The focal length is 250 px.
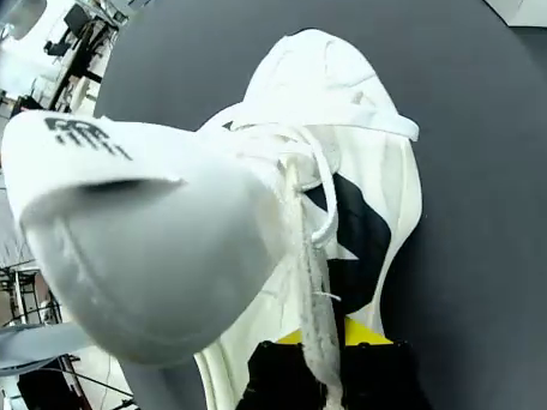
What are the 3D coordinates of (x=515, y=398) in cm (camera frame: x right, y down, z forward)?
(19.9, 17.3, 8.9)

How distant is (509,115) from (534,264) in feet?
0.418

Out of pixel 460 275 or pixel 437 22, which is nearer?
pixel 460 275

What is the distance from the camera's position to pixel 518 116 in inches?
4.94

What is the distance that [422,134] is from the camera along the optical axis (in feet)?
0.532

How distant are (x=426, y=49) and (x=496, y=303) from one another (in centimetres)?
22.8

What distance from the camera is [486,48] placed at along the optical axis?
14.0cm

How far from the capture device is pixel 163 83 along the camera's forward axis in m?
0.309

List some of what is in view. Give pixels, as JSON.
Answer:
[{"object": "raised tongue", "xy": [137, 241]}]

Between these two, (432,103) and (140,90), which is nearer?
(432,103)

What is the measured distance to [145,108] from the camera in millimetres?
318

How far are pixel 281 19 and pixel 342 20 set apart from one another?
0.075m

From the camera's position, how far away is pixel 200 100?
265 mm

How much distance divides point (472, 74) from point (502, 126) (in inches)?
2.16

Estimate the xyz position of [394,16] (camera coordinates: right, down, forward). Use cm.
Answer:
(10.6, -20.0, 18.3)

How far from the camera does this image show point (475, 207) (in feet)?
0.457

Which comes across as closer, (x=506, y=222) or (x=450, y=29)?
(x=506, y=222)

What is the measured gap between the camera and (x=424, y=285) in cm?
15.0
